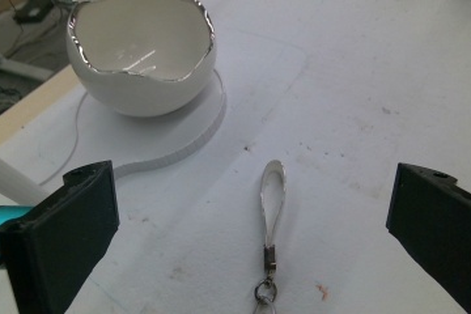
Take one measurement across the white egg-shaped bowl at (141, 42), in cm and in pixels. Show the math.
True span: about 12.3 cm
Edges: (69, 58), (215, 58)
Span in the image = 215 - 69 = 146 px
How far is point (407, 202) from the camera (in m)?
0.088
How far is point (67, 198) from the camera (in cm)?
6.7
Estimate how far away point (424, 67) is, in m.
0.314
